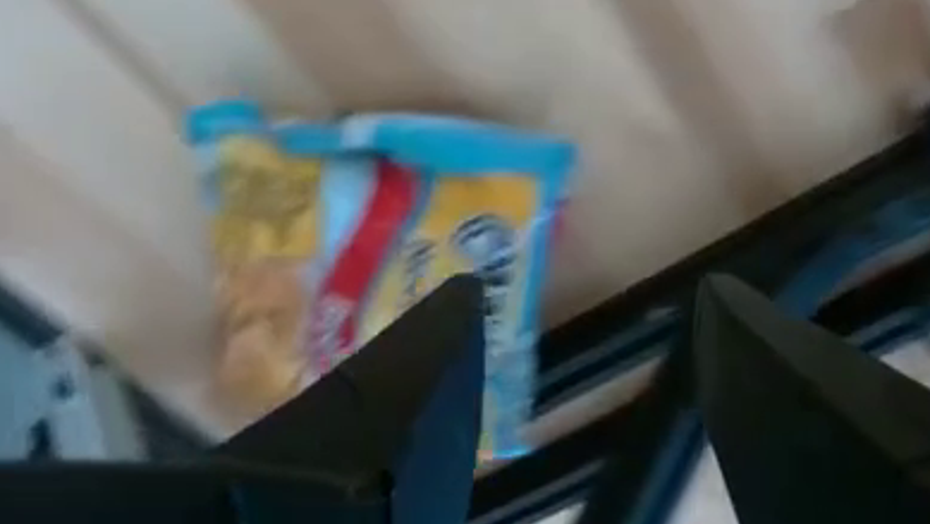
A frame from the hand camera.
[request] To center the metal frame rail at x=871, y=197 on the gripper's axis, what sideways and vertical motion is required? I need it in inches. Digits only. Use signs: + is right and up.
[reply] 4.3, -1.7
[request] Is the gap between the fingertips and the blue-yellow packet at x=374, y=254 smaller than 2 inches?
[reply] No.
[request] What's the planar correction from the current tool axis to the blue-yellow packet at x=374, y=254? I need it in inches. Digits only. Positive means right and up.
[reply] -2.2, -2.0
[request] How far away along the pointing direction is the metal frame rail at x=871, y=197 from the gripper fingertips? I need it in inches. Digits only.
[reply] 5.8
